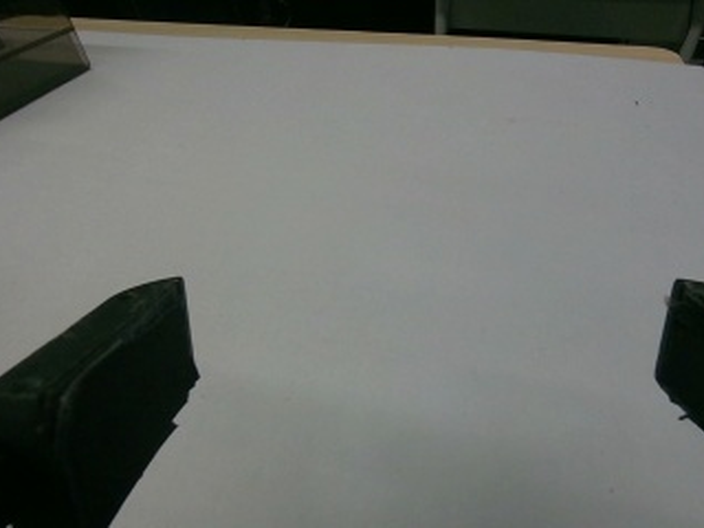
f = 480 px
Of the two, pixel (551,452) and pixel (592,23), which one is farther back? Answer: pixel (592,23)
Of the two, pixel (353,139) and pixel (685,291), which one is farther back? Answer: pixel (353,139)
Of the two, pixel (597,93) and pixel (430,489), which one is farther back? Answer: pixel (597,93)
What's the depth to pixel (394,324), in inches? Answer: 7.6
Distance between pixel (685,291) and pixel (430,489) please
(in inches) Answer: 3.9
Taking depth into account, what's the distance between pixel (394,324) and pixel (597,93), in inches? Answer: 9.8
